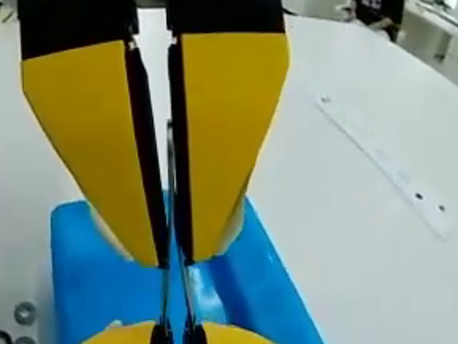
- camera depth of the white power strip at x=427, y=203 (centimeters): 30
